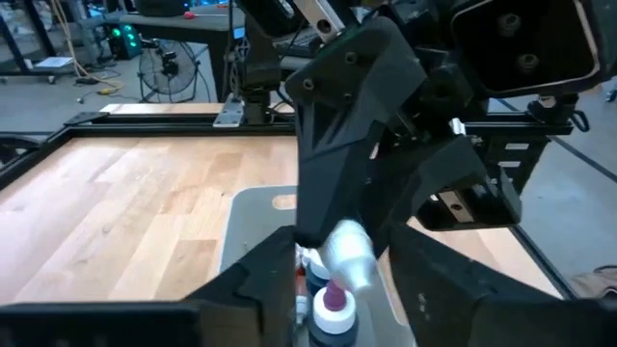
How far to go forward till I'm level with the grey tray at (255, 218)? 0.201 m
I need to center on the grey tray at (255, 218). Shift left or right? Left
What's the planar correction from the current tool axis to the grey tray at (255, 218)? Left 0.070 m / down 0.100 m
